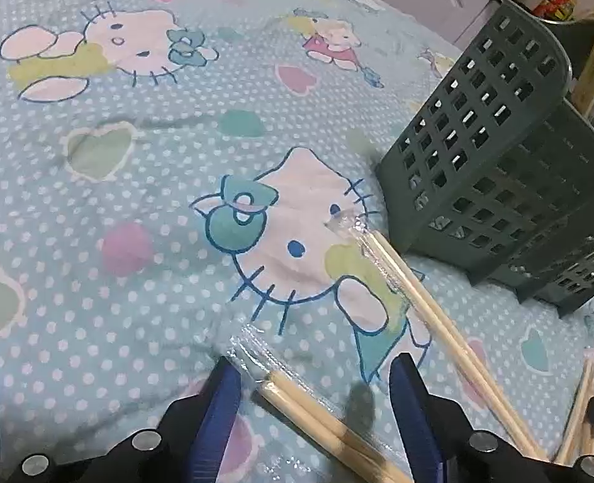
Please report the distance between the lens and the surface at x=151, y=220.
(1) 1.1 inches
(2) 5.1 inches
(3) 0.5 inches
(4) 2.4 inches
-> 2
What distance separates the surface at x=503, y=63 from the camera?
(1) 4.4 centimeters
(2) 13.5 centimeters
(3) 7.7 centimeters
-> 2
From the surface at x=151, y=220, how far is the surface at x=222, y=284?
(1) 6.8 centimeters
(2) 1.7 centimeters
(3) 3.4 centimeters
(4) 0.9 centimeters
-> 3
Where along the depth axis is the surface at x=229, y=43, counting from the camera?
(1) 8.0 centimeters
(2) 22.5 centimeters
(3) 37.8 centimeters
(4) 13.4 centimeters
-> 2
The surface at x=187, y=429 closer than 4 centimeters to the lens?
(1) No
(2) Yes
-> 1
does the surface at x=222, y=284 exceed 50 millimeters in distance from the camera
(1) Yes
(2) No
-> 1
